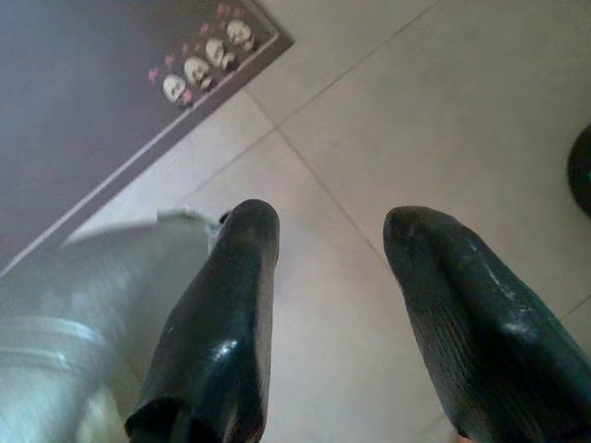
Which is nearer in depth, point (243, 35) or point (437, 261)?
1: point (243, 35)
2: point (437, 261)
2: point (437, 261)

Which is nearer in depth, point (465, 401) or point (319, 124)?
1: point (319, 124)
2: point (465, 401)
2: point (465, 401)

What's the range from the camera to point (251, 77)?
1: 98.5 cm
2: 221.1 cm
3: 65.7 cm
4: 147.5 cm
3: 65.7 cm

Depth to point (238, 178), please.
1: 65.2 cm
2: 46.5 cm
1: 65.2 cm

Along the viewing direction, how far away is point (433, 424)?
1: 61.2 cm
2: 35.8 cm
1: 61.2 cm

Distance, point (243, 35) to point (251, 77)?
1: 12.9 cm
2: 7.8 cm
2: 7.8 cm

